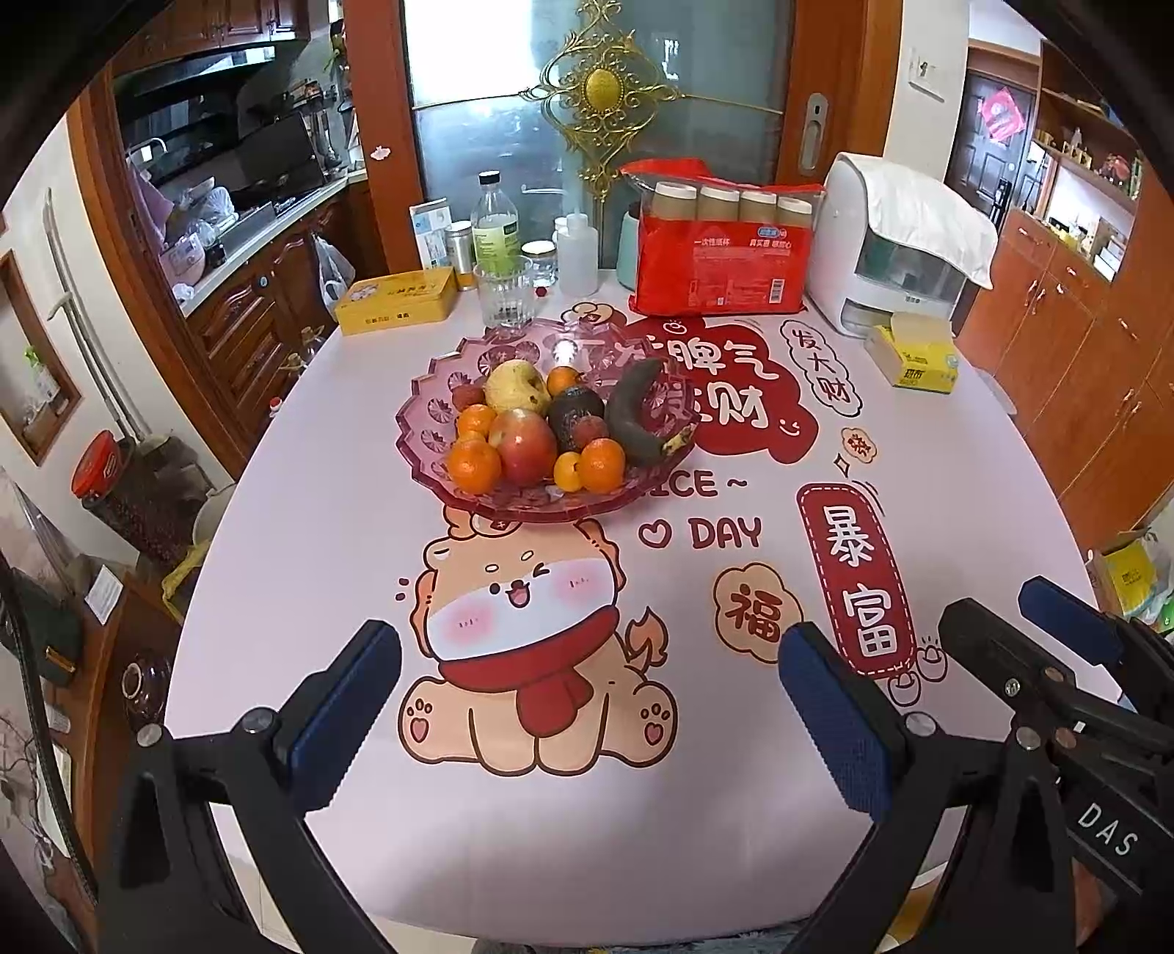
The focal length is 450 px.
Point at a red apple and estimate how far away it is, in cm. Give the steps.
Location: (523, 439)
Edges: (508, 410), (541, 482)
Size in pixels = √((541 - 508)² + (482 - 410)²) = 79 px
Actual size ≈ 6.9 cm
Depth = focal length · actual size / size in pixels = 450 · 6.9 / 79 = 39.3 cm
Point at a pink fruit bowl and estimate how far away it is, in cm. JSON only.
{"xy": [588, 339], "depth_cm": 48.0}
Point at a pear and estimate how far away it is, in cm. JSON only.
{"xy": [515, 385], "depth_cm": 41.7}
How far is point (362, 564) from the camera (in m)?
0.37
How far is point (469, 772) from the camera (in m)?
0.27
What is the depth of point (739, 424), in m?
0.48
